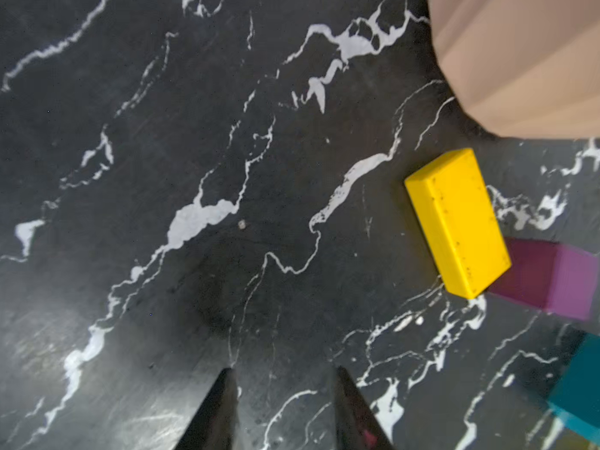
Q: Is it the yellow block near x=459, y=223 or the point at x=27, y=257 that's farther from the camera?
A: yellow block near x=459, y=223
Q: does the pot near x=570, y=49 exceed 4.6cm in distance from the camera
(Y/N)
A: Y
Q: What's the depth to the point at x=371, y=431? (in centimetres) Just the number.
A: 7.0
